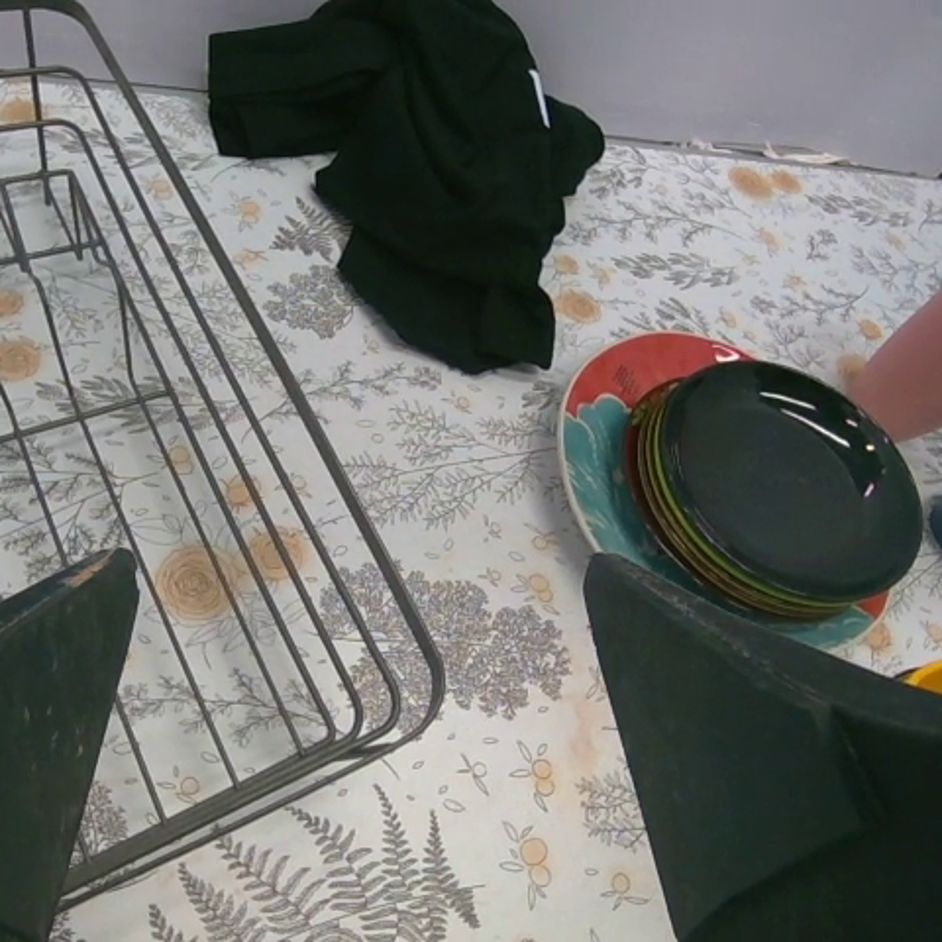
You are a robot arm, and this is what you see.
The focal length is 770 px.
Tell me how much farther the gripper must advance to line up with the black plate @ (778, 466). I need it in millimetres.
Approx. 199 millimetres.
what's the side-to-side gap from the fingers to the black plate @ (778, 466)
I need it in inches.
Close to 9.1 inches right.
